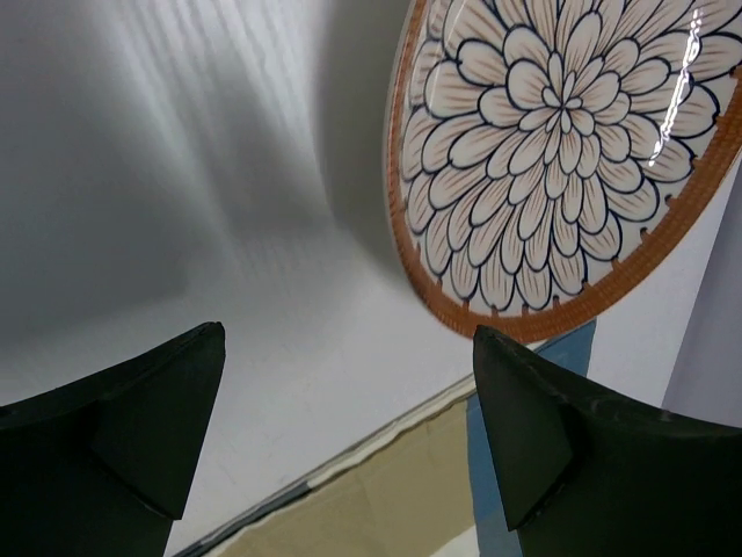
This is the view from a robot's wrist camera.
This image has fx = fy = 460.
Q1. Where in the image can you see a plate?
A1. [568, 151]

